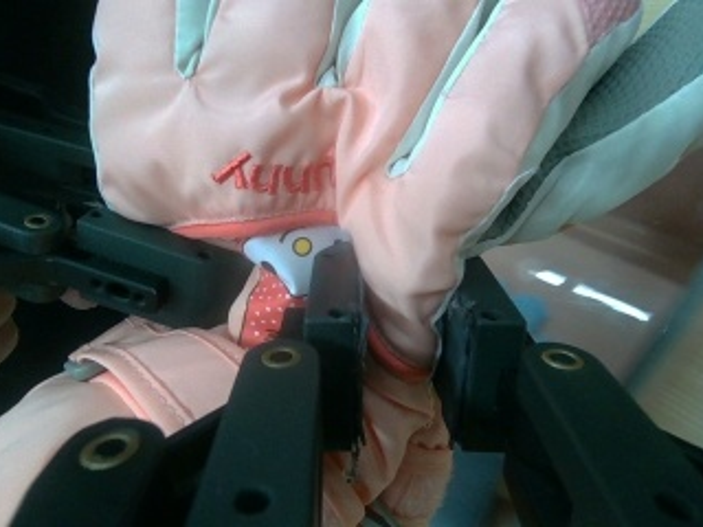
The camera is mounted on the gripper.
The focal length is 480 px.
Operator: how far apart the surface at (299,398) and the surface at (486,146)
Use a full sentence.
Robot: Between the surface at (299,398) and the surface at (486,146), the distance is 4.7cm.
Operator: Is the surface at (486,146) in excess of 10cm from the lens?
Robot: No
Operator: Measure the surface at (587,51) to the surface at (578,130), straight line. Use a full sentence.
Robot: The surface at (587,51) and the surface at (578,130) are 1.3cm apart.
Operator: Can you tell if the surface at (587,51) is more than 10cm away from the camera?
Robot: No
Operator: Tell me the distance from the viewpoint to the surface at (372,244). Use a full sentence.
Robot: Along the camera's viewing axis, the surface at (372,244) is 9.0cm out.
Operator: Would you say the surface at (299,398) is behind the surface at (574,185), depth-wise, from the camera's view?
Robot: No
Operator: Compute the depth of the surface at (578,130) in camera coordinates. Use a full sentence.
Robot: The surface at (578,130) has a depth from the camera of 7.9cm.
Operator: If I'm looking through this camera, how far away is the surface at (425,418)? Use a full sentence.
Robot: The camera sees the surface at (425,418) at a depth of 9.5cm.
